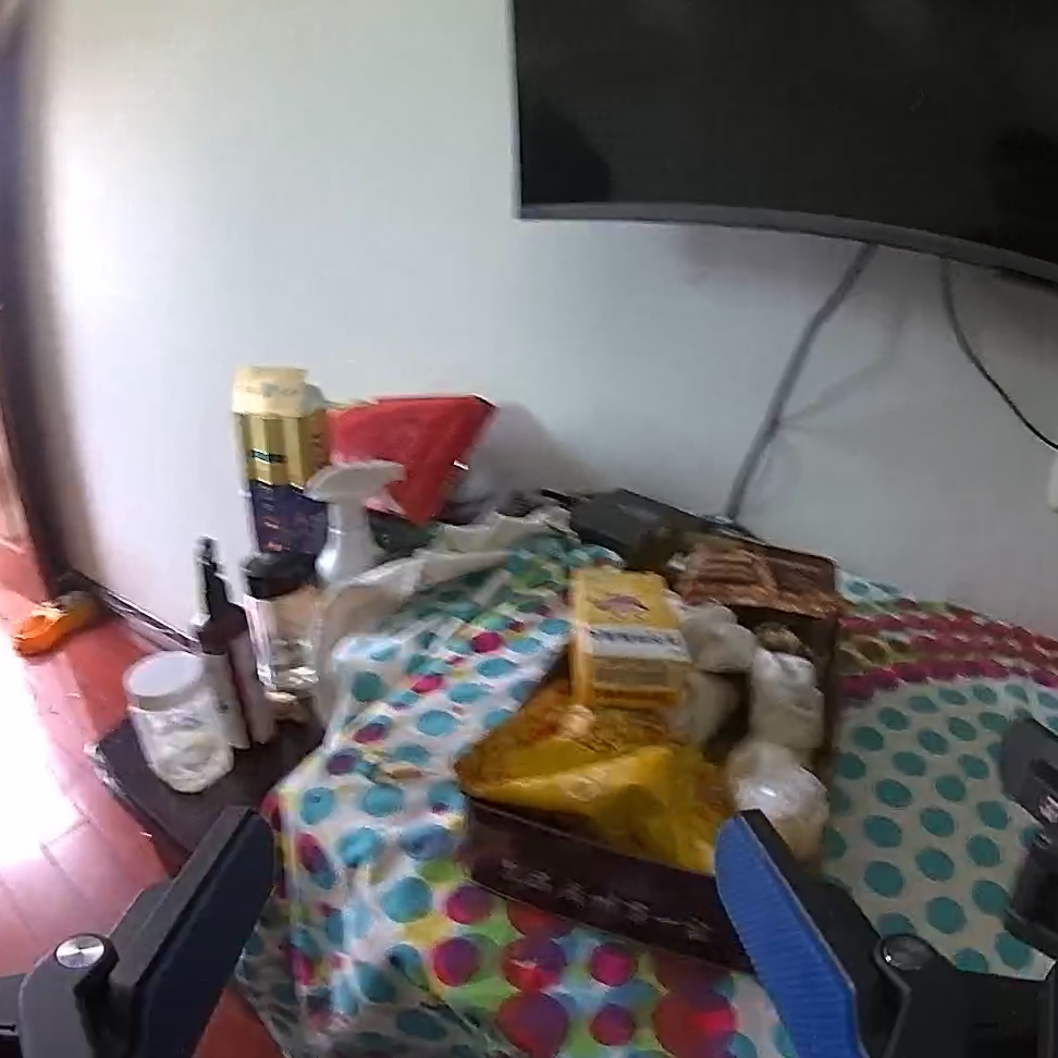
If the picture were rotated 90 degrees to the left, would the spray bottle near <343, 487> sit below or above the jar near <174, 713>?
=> above
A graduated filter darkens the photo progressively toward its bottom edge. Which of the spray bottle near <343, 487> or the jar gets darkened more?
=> the jar
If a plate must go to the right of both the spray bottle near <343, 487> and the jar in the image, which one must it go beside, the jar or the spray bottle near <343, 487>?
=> the spray bottle
